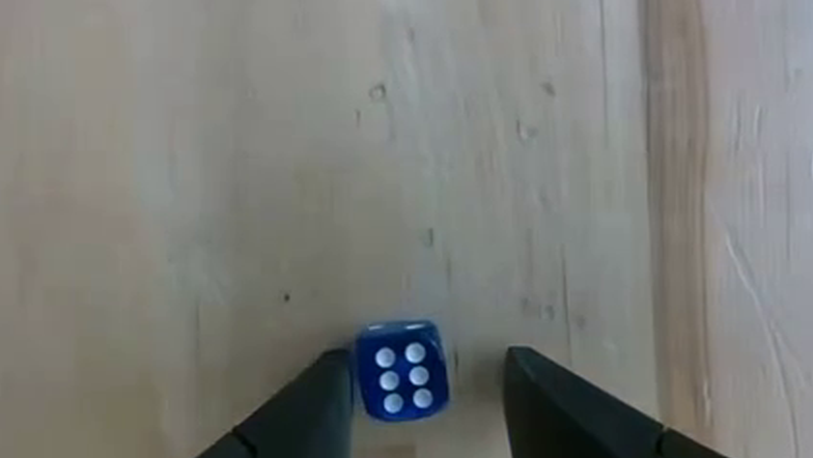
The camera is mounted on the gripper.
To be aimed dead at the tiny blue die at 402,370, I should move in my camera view up.
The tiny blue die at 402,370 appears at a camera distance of 3.5 inches.
